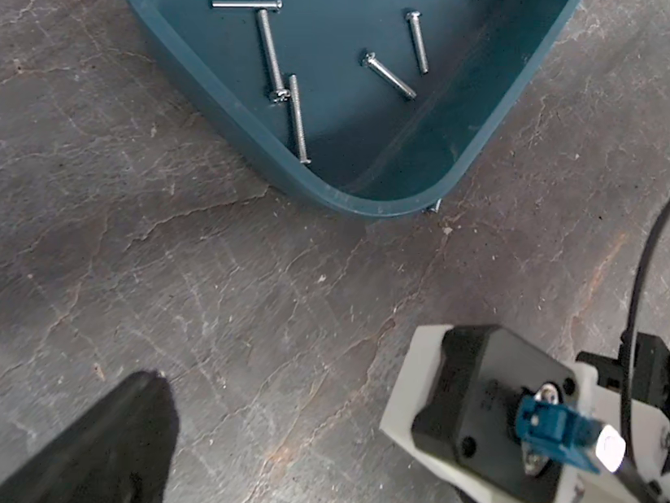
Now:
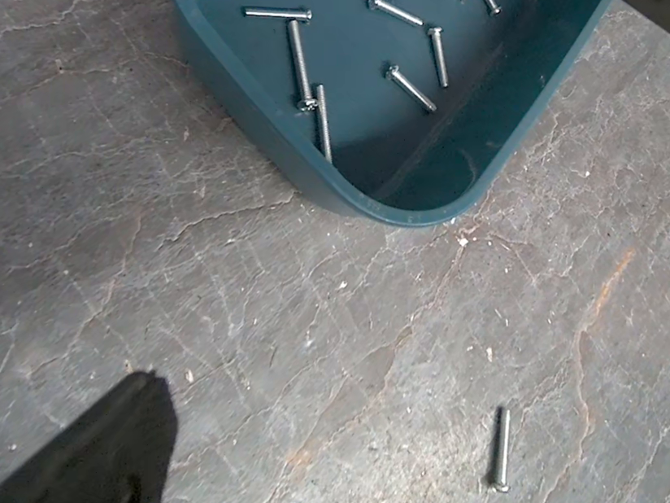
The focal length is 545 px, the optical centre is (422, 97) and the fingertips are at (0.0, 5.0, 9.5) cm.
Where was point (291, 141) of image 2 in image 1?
[254, 136]
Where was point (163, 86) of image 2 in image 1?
[128, 82]
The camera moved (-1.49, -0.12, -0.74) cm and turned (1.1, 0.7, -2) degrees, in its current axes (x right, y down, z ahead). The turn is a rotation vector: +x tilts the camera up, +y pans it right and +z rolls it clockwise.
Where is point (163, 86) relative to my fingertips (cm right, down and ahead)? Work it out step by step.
Same point in image 1: (128, 82)
Lens distortion: small
Without the rotation = (128, 82) rotated by (-1.1, -0.7, 2) degrees = (120, 82)
Parallax in x = 120 - 163 = -43 px
Pixels from centre = 120 - 422 = -302 px
Depth = (focal length * move right - pixels from centre * move ahead) / parallax = (545 * (-1.49) - (-302) * (-0.74)) / (-43) = (-812.05 - 223.48) / (-43) = -1035.53 / (-43) = 24.1 cm
Right of the camera = (x - centre x) * depth / focal length = (163 - 422) * 24.1 / 545 = -11.5 cm
Down from the camera = (y - centre y) * depth / focal length = (86 - 97) * 24.1 / 545 = -0.5 cm
From the fingertips = (right, down, depth) - fingertips = (-11.5, -0.5, 24.1) - (0.0, 5.0, 9.5) = (-11.5, -5.5, 14.6) cm
Between the fingers? no
